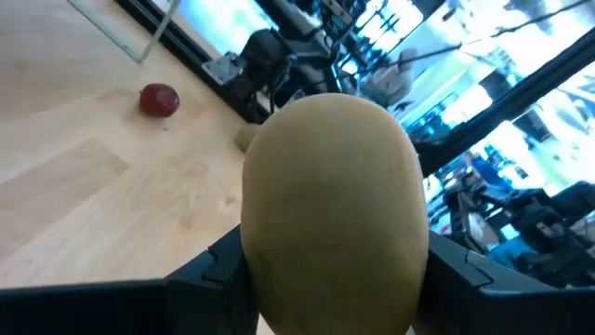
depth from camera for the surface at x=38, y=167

It's 0.260 m away.

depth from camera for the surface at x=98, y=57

It's 0.399 m away.

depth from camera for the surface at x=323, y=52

It's 0.732 m away.

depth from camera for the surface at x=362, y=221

It's 0.068 m away.

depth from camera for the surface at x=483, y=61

It's 3.999 m away.

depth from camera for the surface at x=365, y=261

It's 0.069 m away.

